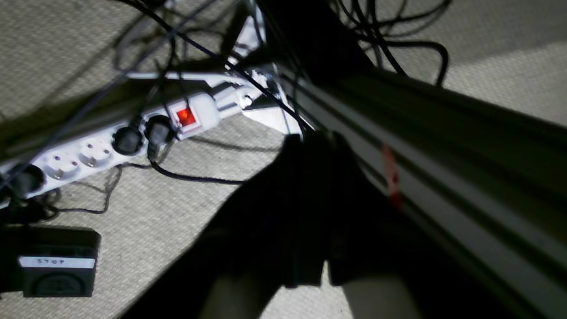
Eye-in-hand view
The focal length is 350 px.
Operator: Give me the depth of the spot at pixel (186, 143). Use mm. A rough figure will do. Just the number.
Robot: 512
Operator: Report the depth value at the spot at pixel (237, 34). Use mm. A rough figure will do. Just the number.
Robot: 441
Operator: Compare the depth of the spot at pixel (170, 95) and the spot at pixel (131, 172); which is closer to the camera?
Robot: spot at pixel (170, 95)
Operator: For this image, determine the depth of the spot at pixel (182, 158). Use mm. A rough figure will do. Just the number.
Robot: 521
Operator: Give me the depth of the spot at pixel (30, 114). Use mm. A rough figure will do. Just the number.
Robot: 462
